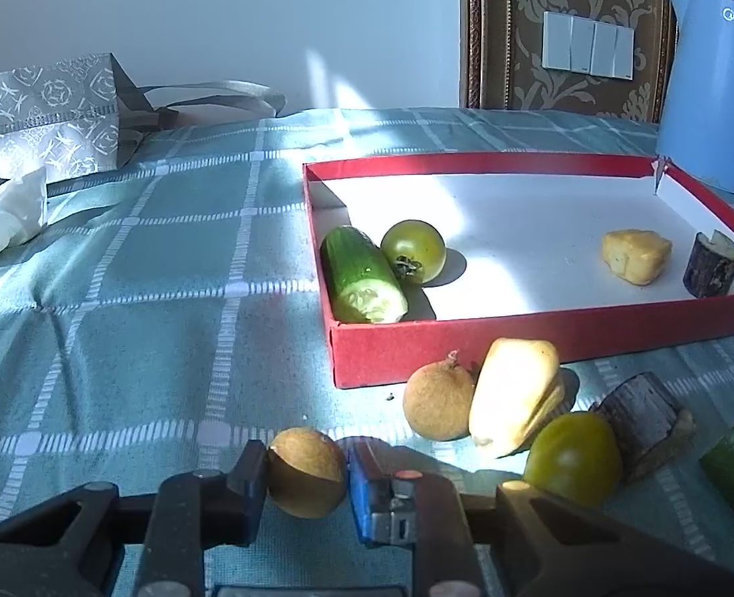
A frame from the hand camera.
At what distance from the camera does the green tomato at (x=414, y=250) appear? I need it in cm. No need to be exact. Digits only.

25

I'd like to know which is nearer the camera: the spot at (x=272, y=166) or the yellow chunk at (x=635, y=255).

yellow chunk at (x=635, y=255)

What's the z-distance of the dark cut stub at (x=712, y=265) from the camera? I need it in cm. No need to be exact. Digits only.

25

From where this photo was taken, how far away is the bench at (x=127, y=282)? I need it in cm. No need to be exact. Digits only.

27

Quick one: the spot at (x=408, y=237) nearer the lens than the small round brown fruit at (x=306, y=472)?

Nope.

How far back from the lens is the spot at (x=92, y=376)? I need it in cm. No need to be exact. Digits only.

21

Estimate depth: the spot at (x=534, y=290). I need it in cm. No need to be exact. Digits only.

26

